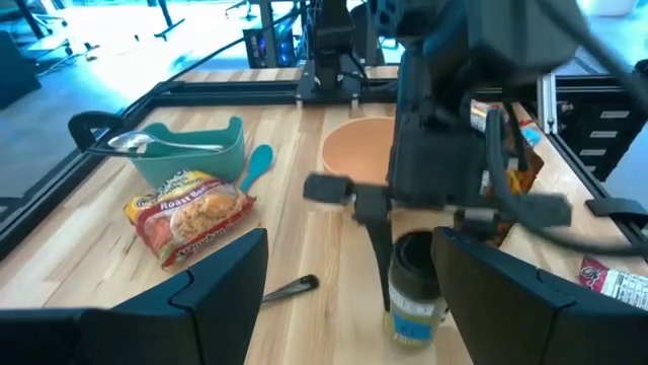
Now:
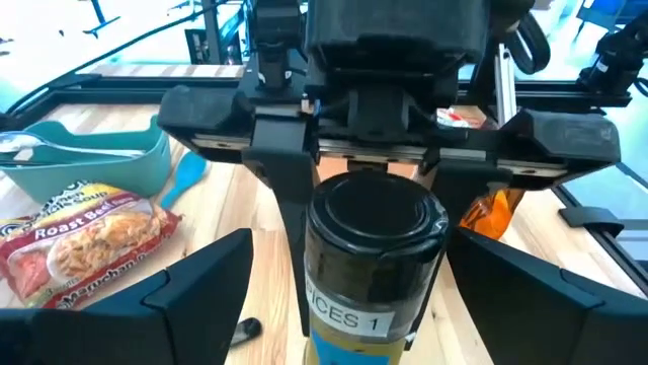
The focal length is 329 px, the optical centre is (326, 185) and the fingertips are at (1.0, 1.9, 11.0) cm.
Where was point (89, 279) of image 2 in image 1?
[195, 239]
